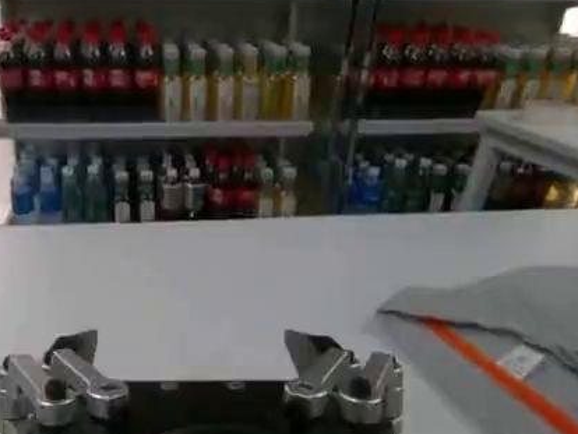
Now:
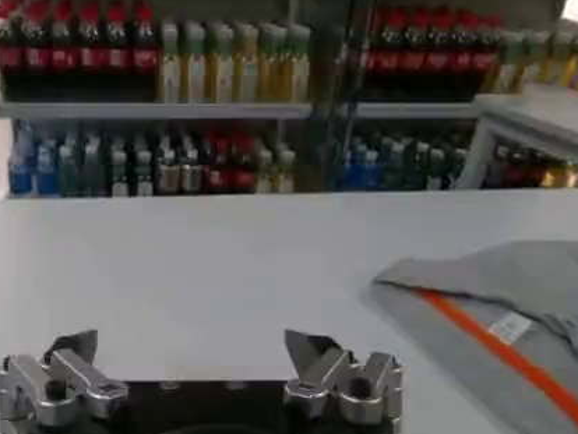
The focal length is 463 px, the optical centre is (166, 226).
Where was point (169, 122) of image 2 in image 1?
[171, 141]
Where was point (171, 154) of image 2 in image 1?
[173, 172]
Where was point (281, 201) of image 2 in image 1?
[283, 225]
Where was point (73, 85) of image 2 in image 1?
[75, 106]
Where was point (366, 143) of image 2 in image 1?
[368, 159]
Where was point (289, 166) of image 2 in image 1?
[291, 183]
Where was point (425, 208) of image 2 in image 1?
[429, 232]
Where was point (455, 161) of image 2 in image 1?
[458, 176]
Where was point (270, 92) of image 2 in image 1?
[271, 111]
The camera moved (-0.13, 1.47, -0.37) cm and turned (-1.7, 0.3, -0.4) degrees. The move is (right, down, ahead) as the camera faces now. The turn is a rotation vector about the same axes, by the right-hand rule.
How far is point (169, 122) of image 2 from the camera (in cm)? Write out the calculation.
Same point in image 1: (171, 141)
Lens distortion: small
Without the rotation = (171, 141) rotated by (1.7, -0.3, 0.4) degrees = (169, 127)
Parallax in y = 127 - 122 = 5 px, too small to triangulate
Depth by eye ≈ 151.2 cm
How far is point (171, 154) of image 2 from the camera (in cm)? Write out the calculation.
Same point in image 1: (173, 172)
Lens distortion: small
Without the rotation = (173, 172) rotated by (1.7, -0.3, 0.4) degrees = (171, 158)
Parallax in y = 158 - 154 = 4 px, too small to triangulate
Depth by eye ≈ 134.7 cm
